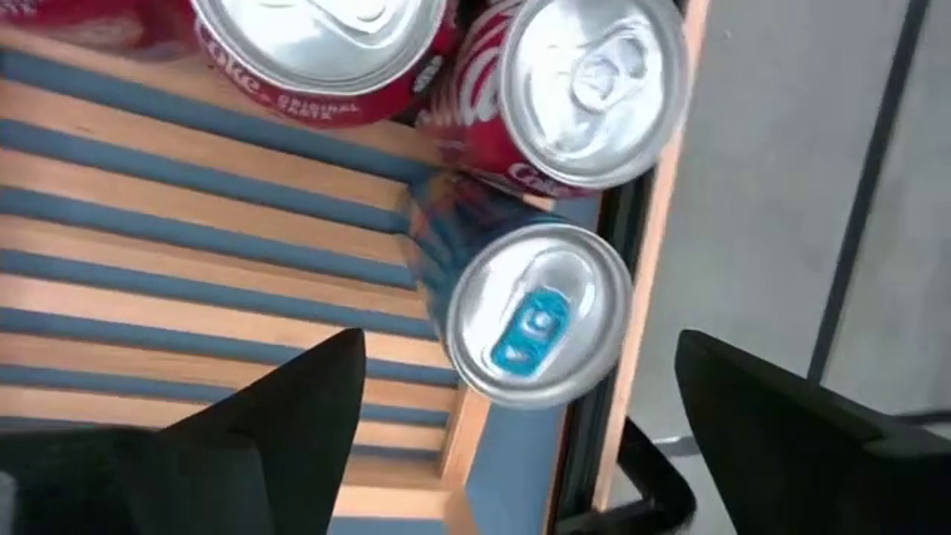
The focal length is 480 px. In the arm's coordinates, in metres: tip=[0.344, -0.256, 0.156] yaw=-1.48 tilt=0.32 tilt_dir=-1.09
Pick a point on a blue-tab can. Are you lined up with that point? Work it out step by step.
Blue-tab can: pixel (523, 280)
Going straight down, the gripper lands at: (500, 327)
Offset right in the image ≈ 0.006 m
Offset up in the image ≈ 0.011 m
Image right, in the arm's axes = (cos(yaw), sin(yaw)) = (cos(-1.48), sin(-1.48)) = (0.091, -0.996)
Image up, in the arm's axes = (-sin(yaw), cos(yaw)) = (0.996, 0.091)
Move = offset right × image right + offset up × image up = 0.006 × (0.091, -0.996) + 0.011 × (0.996, 0.091) = (0.012, -0.005) m
New position = tip + move = (0.344, -0.256) + (0.012, -0.005) = (0.356, -0.261) m
Distance to move = √(0.012² + (-0.005)²) = 0.013 m
Lined up (within 0.02 m)? 0.013 < 0.02, so yes
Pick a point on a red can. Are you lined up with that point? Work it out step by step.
Red can: pixel (335, 60)
Going straight down, the gripper lands at: (500, 327)
Offset right in the image ≈ -0.036 m
Offset up in the image ≈ 0.064 m
Image right, in the arm's axes = (cos(yaw), sin(yaw)) = (cos(-1.48), sin(-1.48)) = (0.091, -0.996)
Image up, in the arm's axes = (-sin(yaw), cos(yaw)) = (0.996, 0.091)
Move = offset right × image right + offset up × image up = -0.036 × (0.091, -0.996) + 0.064 × (0.996, 0.091) = (0.060, 0.042) m
New position = tip + move = (0.344, -0.256) + (0.060, 0.042) = (0.404, -0.214) m
Distance to move = √(0.060² + 0.042²) = 0.073 m
Lined up (within 0.02 m)? 0.073 ≥ 0.02, so no
